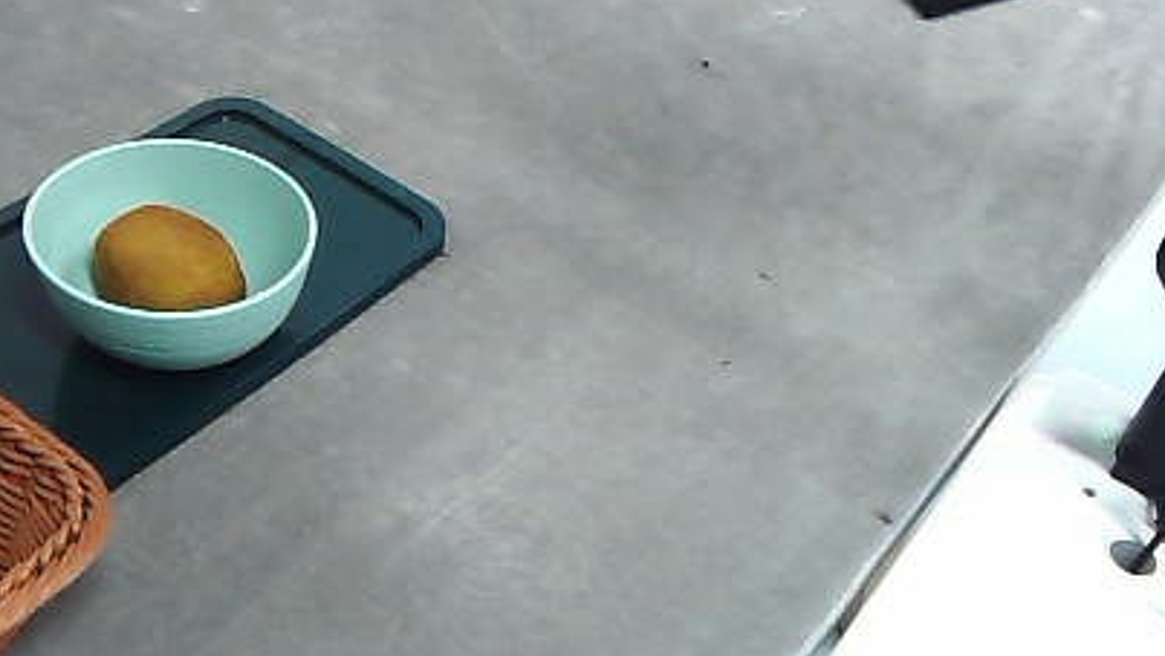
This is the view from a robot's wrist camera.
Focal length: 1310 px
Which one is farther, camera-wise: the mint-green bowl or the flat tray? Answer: the flat tray
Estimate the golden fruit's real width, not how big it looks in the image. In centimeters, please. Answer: 6.1 cm
